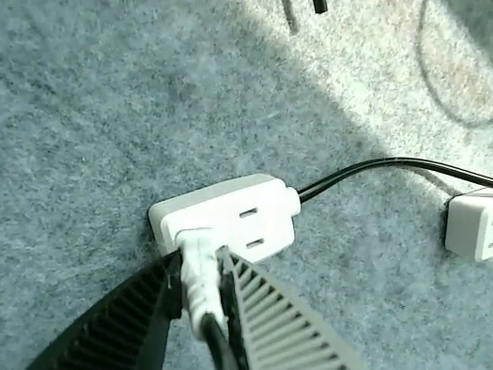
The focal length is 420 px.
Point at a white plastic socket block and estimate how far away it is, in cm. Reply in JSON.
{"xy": [479, 235], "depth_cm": 20.2}
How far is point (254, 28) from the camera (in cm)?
15.6
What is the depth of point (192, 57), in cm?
14.9
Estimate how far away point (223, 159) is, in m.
0.16
